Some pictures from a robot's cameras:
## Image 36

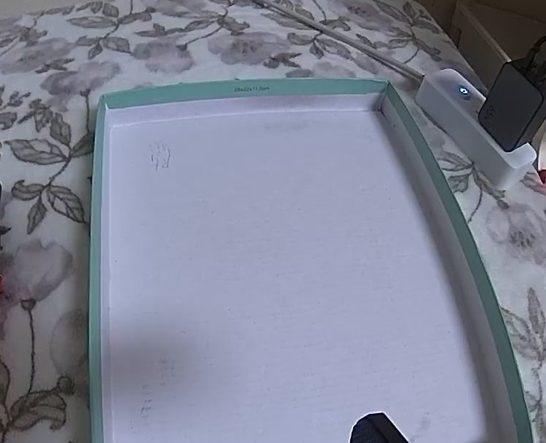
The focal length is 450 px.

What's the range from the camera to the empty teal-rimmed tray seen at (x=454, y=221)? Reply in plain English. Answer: About 284 mm.
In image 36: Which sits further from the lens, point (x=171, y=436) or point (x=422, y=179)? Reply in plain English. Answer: Point (x=422, y=179) is more distant.
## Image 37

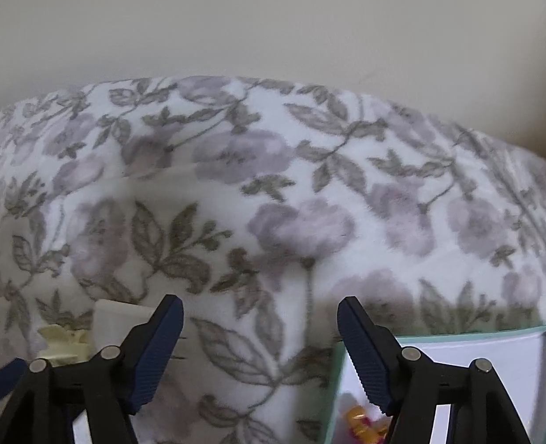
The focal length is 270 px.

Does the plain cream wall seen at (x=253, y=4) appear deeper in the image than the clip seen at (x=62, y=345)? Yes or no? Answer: Yes.
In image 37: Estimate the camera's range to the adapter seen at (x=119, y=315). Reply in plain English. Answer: 128 mm or so.
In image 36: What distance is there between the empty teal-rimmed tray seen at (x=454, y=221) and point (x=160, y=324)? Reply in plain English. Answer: ~199 mm
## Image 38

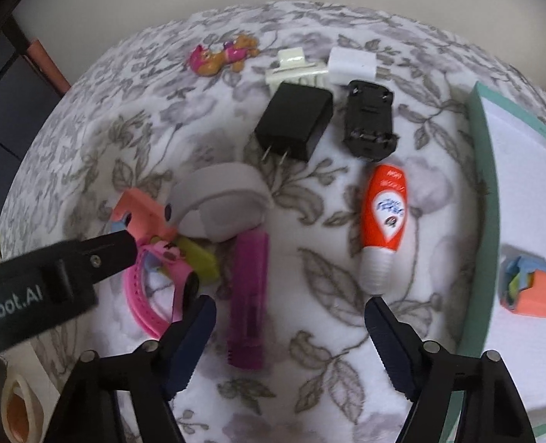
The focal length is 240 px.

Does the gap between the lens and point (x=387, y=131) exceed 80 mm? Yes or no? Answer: Yes.
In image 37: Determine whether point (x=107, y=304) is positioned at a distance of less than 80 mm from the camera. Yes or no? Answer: No.
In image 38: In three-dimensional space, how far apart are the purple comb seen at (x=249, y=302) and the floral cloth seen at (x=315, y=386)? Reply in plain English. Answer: About 63 mm.
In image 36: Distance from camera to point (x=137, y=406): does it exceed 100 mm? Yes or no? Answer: Yes.
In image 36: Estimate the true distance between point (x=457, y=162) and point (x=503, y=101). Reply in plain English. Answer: Close to 67 mm.
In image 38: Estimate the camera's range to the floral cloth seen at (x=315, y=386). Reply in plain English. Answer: About 109 mm.
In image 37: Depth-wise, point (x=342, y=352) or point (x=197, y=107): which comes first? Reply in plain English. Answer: point (x=342, y=352)
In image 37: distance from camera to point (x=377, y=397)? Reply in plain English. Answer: The depth is 67 mm.
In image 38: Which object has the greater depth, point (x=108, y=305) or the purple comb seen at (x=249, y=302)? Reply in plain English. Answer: Point (x=108, y=305) is more distant.
